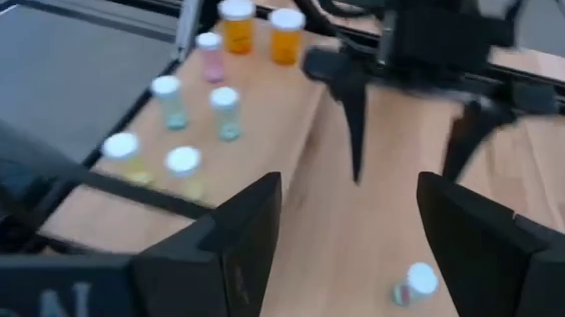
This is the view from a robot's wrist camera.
### does the small pink medicine bottle at (207,40) fall within 20 centimetres of gripper tips
Answer yes or no.
No

### does the white cap at (236,8) fall within 80 centimetres of gripper tips
Answer yes or no.
Yes

